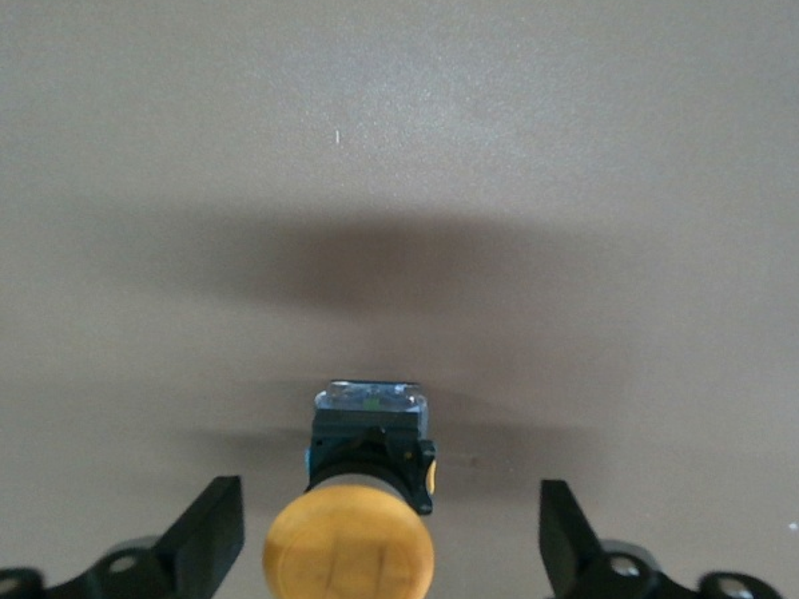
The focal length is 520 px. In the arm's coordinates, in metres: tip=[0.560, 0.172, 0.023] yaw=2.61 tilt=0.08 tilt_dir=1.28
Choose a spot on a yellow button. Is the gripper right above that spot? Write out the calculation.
Yellow button: pixel (350, 559)
Going straight down, the gripper lands at: (396, 493)
Gap right in the picture ≈ -0.008 m
Gap up in the picture ≈ 0.015 m (as if seen from straight overhead; perspective puts the point's pixel below the landing spot)
Picture right, in the arm's axes = (cos(yaw), sin(yaw)) = (cos(2.61), sin(2.61)) = (-0.862, 0.507)
Picture up, in the arm's axes = (-sin(yaw), cos(yaw)) = (-0.507, -0.862)
Move = gap right · picture right + gap up · picture up = -0.008 · (-0.862, 0.507) + 0.015 · (-0.507, -0.862) = (-0.001, -0.017) m
Target = tip + move = (0.560, 0.172) + (-0.001, -0.017) = (0.559, 0.155) m
Distance to move = √((-0.001)² + (-0.017)²) = 0.017 m
Lined up (within 0.02 m)? 0.017 < 0.02, so yes
